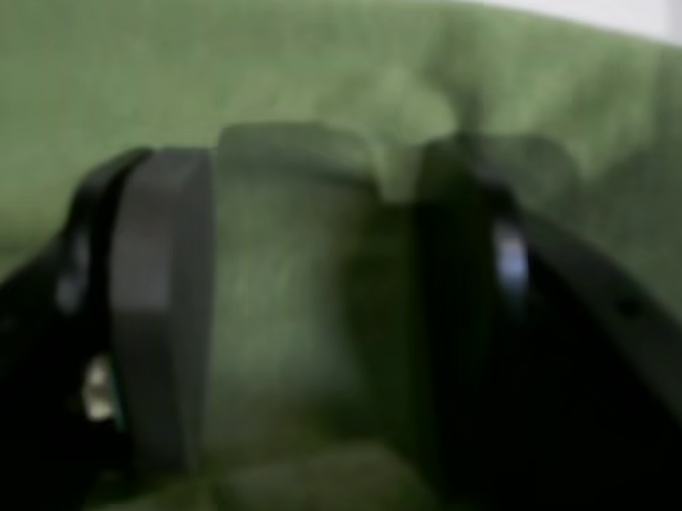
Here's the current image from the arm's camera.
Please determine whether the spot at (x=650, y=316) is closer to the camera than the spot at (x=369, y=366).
yes
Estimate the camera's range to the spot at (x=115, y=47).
14.1 centimeters
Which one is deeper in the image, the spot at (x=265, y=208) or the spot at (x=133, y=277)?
the spot at (x=265, y=208)
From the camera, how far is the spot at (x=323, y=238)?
11.8 centimeters
